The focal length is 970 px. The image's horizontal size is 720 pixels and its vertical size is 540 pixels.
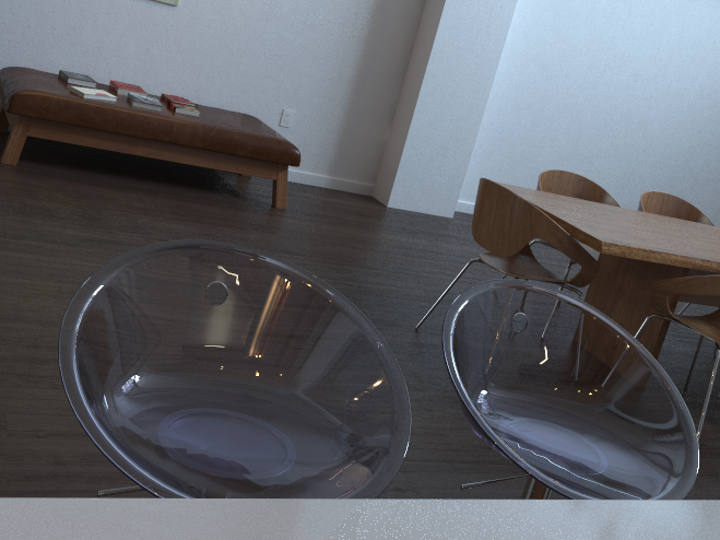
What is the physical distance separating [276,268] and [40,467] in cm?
146

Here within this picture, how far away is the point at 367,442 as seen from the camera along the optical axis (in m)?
1.49

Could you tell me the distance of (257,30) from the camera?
6863mm

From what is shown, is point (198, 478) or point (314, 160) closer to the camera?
point (198, 478)

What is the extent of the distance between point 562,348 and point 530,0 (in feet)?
20.4

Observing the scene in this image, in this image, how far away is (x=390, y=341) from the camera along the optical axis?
450cm

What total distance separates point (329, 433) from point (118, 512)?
50 cm

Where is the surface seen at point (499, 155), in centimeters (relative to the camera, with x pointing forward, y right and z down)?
(803, 117, -96)

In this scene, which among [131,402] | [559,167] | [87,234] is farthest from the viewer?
[559,167]

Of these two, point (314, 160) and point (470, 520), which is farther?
point (314, 160)

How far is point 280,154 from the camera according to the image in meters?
6.28

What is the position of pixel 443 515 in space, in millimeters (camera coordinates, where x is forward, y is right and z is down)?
(1260, 107, 315)

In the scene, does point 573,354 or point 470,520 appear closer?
point 470,520

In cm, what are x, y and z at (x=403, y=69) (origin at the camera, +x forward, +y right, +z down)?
(741, 34, -155)

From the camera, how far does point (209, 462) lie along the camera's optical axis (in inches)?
54.7

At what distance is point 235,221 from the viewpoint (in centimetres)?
582

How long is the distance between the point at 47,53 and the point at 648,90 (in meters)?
5.02

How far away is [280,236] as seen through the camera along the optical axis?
5.75 metres

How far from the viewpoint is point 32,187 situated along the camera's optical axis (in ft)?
17.6

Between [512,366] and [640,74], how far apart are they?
7.01 m

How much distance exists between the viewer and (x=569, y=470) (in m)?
1.68

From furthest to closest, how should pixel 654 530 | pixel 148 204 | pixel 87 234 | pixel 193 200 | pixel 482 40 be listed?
pixel 482 40 → pixel 193 200 → pixel 148 204 → pixel 87 234 → pixel 654 530

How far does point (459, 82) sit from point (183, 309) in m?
6.01
